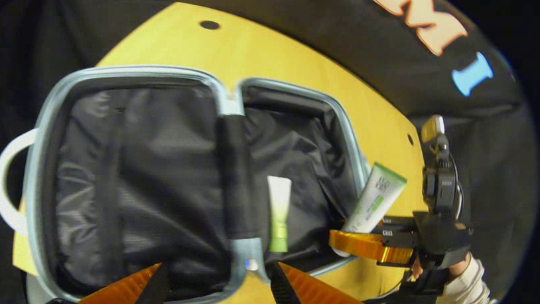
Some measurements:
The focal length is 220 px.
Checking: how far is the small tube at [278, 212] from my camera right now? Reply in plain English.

The distance between the lens and the small tube at [278, 212] is 0.308 meters.

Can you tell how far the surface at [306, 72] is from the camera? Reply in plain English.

The scene depth at the surface at [306, 72] is 0.526 meters.

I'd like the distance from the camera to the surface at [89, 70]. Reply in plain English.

The estimated depth of the surface at [89, 70] from the camera is 0.182 meters.

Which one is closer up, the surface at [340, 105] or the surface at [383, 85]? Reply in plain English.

Of the two, the surface at [340, 105] and the surface at [383, 85], the one nearest the camera is the surface at [340, 105].

